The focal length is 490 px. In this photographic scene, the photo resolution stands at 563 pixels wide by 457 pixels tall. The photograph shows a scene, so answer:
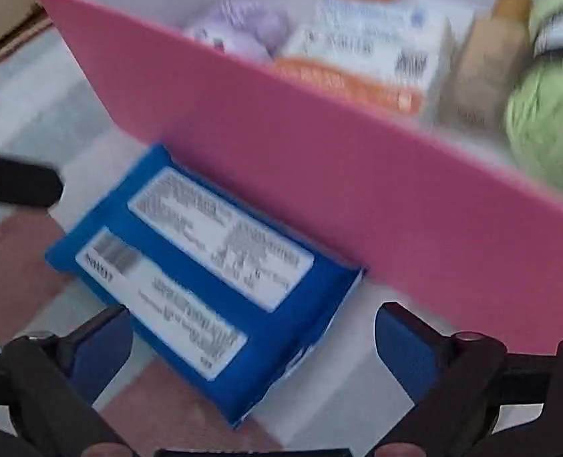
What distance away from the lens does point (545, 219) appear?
0.351 ft

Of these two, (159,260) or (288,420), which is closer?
(288,420)

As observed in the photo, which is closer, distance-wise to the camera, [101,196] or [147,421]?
[147,421]

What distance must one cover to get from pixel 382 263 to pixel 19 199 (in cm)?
14.3

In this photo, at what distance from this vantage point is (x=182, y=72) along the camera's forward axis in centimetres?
17.1

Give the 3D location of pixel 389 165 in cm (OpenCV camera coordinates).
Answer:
(3.0, -1.7, 13.5)

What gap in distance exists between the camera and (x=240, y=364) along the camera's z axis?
19.0cm

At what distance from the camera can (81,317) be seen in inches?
8.88

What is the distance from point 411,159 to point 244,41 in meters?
0.165

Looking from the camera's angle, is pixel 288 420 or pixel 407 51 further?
pixel 407 51

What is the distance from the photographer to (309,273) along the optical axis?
0.680ft

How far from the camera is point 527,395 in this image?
0.082 meters

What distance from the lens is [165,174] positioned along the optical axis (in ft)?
0.789

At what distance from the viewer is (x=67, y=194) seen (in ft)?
0.881

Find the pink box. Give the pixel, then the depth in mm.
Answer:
[392,199], 149 mm

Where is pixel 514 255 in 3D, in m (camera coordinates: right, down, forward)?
(0.065, 0.008, 0.129)

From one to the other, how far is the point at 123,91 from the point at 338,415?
0.593 ft
